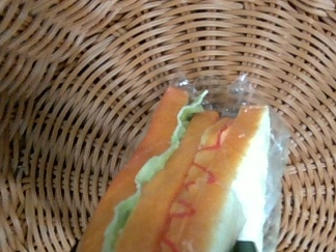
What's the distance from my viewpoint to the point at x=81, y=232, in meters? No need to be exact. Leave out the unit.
0.22
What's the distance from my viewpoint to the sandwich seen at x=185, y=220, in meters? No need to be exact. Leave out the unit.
0.14
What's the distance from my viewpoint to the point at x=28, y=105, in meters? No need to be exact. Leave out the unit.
0.21
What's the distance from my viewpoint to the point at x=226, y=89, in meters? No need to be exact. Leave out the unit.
0.21
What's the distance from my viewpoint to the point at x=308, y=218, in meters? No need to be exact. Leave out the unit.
0.22
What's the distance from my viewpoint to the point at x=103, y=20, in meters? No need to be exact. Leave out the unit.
0.21
